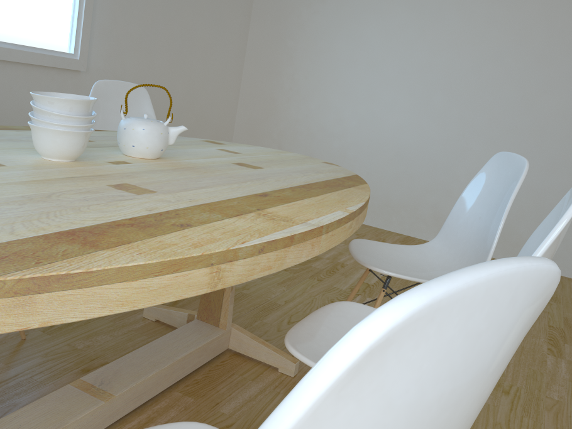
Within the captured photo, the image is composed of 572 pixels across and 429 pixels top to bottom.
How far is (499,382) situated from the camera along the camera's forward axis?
7.33ft

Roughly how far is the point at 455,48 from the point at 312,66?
119 cm

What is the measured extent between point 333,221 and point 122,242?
508 millimetres

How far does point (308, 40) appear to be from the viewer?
15.3ft

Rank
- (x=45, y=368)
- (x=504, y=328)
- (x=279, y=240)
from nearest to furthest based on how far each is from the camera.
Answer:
(x=504, y=328), (x=279, y=240), (x=45, y=368)

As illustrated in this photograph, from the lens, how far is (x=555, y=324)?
3.01 metres

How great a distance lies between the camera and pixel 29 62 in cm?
295

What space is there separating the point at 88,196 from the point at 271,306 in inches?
64.7

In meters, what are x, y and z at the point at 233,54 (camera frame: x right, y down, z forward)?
(-0.46, -1.40, 4.77)

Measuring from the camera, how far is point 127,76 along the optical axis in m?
3.70

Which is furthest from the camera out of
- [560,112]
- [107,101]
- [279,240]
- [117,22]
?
[560,112]

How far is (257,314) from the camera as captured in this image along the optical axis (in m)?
2.48

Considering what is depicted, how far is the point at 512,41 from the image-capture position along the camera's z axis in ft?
13.1

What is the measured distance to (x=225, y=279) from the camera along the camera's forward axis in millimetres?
888

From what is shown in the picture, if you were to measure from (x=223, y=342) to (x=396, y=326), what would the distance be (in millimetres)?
1857

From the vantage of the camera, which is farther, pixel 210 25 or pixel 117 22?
pixel 210 25

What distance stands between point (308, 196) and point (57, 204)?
643 millimetres

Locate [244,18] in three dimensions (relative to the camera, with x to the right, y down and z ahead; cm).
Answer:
(-37, -172, 478)

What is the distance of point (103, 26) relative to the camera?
3.40 metres

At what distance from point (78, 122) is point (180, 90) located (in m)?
3.05

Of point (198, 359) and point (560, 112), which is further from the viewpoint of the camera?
point (560, 112)

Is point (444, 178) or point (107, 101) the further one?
point (444, 178)

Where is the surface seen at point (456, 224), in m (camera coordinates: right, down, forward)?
(0.64, 0.04, 2.09)
